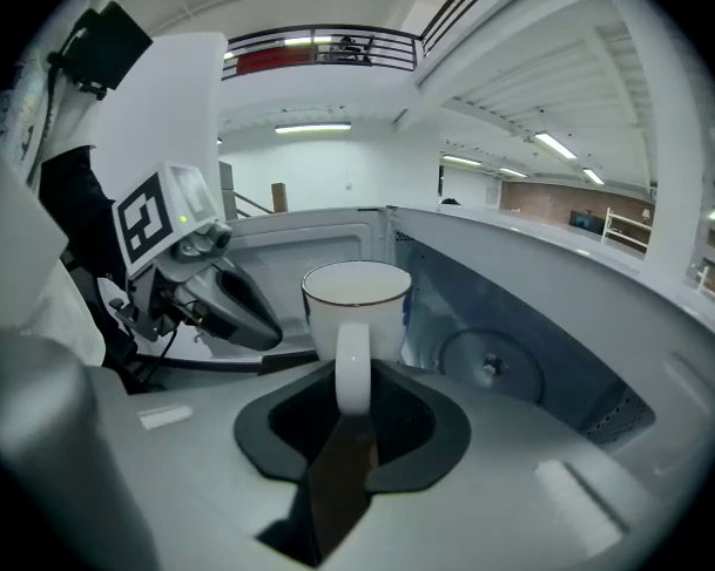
What's the range from the camera to the turntable? Report lengths in m. Leave out the unit.
0.20
need distance the point at (x=274, y=249) to the point at (x=403, y=172)
Report lengths in m. Leave out the unit.
3.61
Estimate the camera's range to the point at (x=493, y=378). Report lengths in m. Leave out the unit.
0.19
